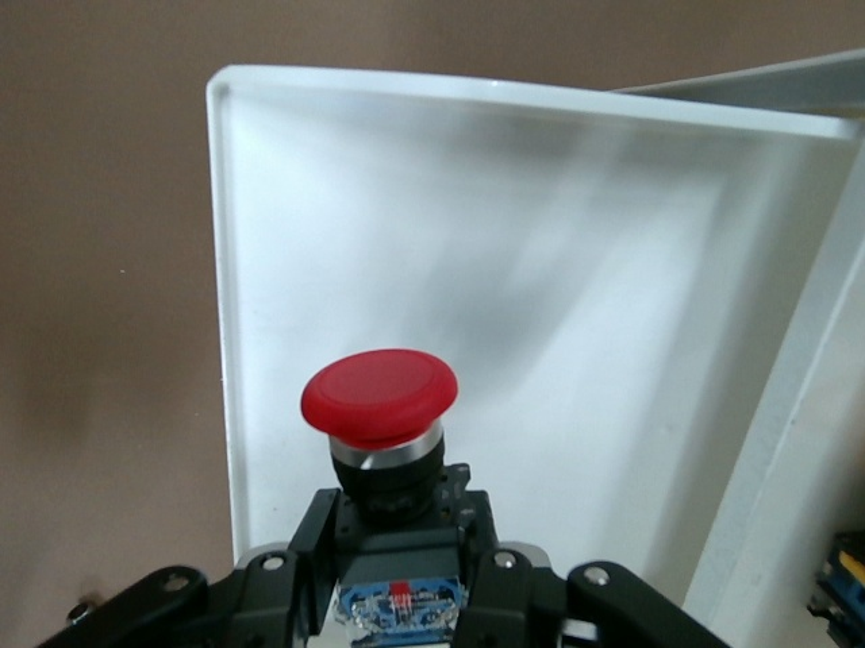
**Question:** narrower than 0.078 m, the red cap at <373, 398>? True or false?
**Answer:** true

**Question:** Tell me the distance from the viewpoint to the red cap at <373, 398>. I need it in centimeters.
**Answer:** 13.0 cm

